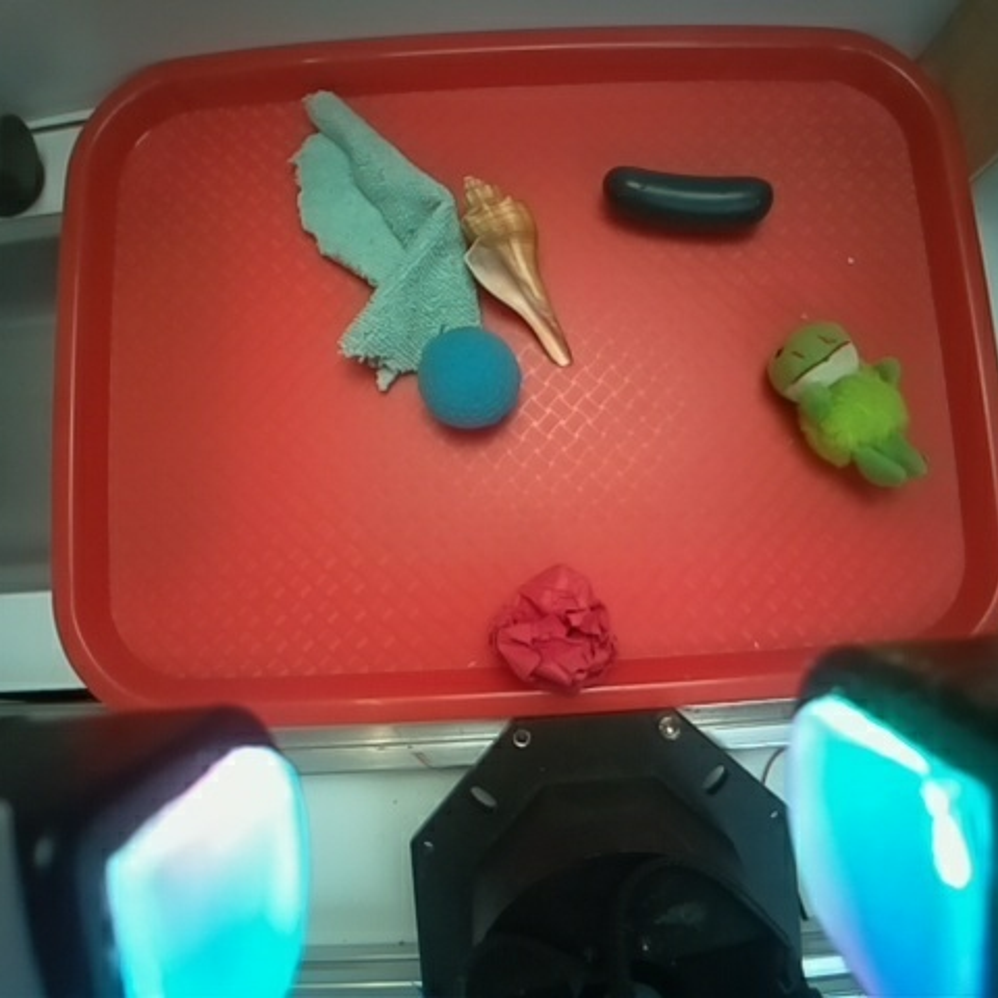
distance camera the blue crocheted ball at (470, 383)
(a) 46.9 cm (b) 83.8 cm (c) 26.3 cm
(c) 26.3 cm
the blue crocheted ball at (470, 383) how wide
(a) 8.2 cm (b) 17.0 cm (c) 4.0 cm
(c) 4.0 cm
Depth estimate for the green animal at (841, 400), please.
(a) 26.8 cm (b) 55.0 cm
(a) 26.8 cm
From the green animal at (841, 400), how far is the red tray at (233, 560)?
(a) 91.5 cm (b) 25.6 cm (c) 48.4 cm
(b) 25.6 cm
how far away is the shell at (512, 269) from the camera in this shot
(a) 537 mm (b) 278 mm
(b) 278 mm
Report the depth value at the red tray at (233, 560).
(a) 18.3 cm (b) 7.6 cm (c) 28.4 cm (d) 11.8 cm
(c) 28.4 cm
